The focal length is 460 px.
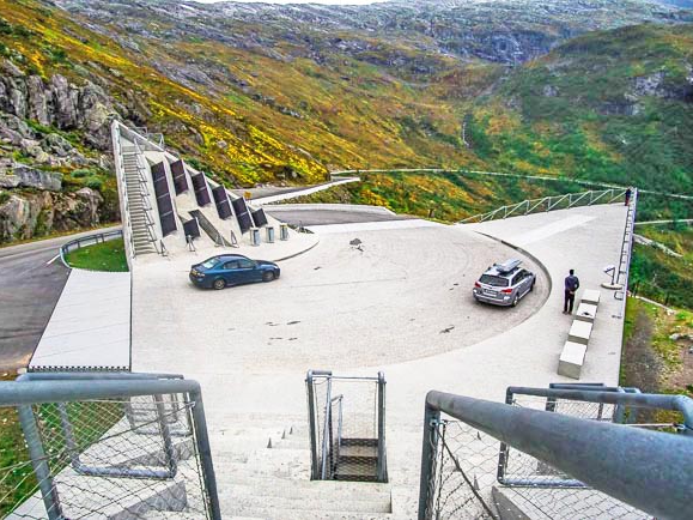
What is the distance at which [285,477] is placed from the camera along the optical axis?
6.55 meters

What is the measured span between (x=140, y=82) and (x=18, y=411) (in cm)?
5924

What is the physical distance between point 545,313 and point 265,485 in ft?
42.8

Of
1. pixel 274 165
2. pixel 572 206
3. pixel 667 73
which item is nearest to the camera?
pixel 572 206

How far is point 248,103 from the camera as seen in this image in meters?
75.6

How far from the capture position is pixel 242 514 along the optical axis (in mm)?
5152

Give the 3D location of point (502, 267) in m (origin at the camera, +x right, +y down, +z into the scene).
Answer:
(6.01, 0.30, 17.60)

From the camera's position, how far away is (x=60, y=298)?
53.3 feet

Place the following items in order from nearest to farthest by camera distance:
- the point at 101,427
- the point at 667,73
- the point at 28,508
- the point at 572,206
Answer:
1. the point at 28,508
2. the point at 101,427
3. the point at 572,206
4. the point at 667,73

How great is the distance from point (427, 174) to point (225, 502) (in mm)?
63073

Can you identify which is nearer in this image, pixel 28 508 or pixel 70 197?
pixel 28 508

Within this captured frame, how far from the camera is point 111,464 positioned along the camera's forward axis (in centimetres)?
449

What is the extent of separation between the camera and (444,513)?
4262 millimetres

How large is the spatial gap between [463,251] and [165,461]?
21.8m

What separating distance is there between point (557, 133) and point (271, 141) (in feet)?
174

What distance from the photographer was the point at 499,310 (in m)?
16.8

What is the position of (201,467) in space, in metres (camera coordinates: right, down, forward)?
(-1.31, 1.87, 4.10)

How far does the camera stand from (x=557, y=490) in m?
4.59

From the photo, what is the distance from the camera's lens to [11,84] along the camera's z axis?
110 feet

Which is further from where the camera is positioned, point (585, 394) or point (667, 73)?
point (667, 73)

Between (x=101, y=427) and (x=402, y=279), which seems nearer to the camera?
(x=101, y=427)

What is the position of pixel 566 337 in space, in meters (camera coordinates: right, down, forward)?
(6.83, 2.39, 14.14)

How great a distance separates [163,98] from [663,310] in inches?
2064
